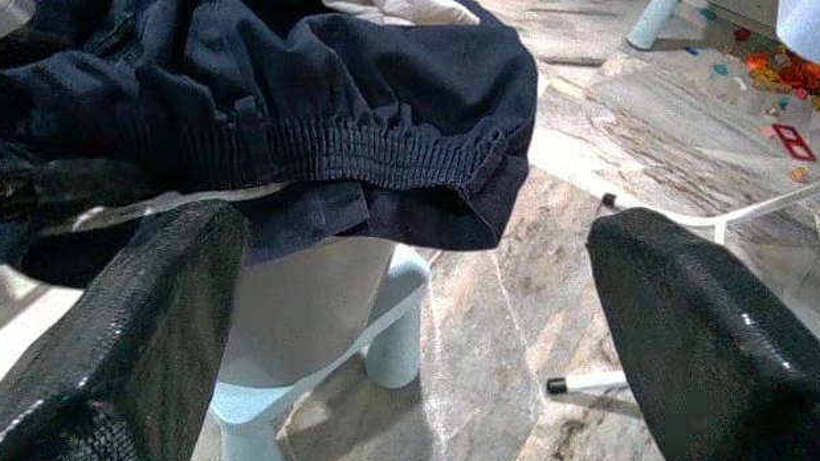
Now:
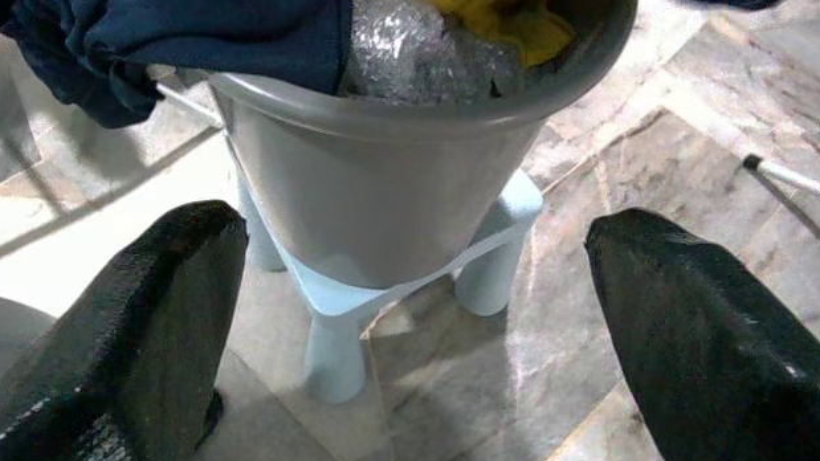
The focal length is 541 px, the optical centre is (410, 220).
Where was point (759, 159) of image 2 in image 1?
[614, 196]
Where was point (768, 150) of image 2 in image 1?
[620, 187]
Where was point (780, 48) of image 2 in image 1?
[612, 99]
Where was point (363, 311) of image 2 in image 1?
[276, 410]
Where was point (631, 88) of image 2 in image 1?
hidden
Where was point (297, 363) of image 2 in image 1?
out of view
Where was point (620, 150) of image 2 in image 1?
hidden
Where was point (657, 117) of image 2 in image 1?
hidden
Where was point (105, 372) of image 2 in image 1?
on the gripper
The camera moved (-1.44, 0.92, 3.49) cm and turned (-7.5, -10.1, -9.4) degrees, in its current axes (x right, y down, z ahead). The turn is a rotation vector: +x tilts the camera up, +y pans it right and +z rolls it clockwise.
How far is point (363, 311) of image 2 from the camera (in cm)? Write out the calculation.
Match in image 1: (276, 410)
Lens distortion: small
With the camera's turn undone = (276, 410) rotated by (7.5, 10.1, 9.4) degrees = (355, 314)
Disparity in x = 355 - 363 = -8 px, too small to triangulate
Estimated depth ~ 54.7 cm
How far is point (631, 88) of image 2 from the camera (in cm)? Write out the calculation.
Match in image 1: hidden, so can't triangulate
Estimated depth ~ 110.7 cm
